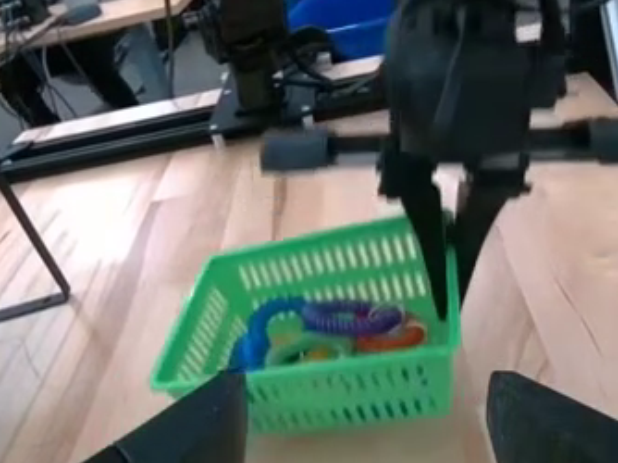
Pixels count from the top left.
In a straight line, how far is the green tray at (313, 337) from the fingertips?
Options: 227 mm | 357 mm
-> 227 mm
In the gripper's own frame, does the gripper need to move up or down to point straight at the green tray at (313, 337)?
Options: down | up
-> down
